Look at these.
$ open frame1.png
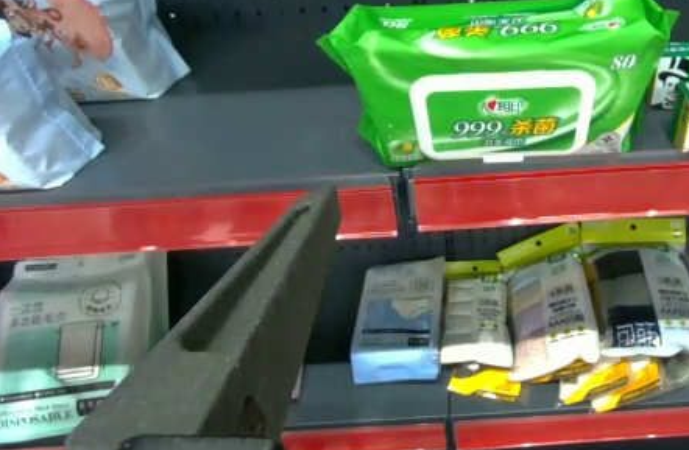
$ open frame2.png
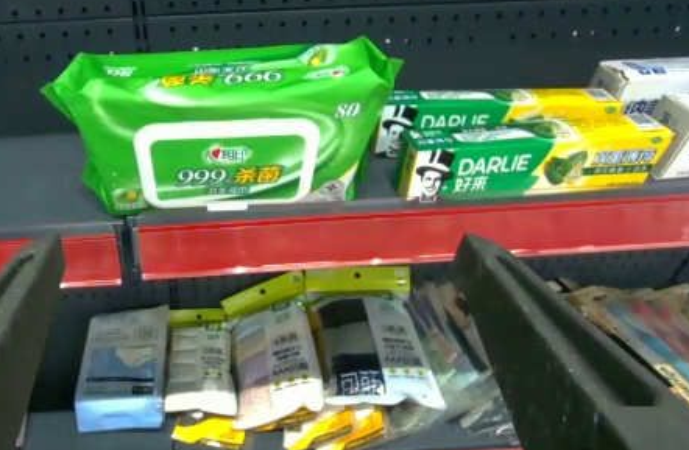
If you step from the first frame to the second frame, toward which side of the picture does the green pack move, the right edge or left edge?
Left edge

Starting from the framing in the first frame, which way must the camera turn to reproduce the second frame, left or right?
Right

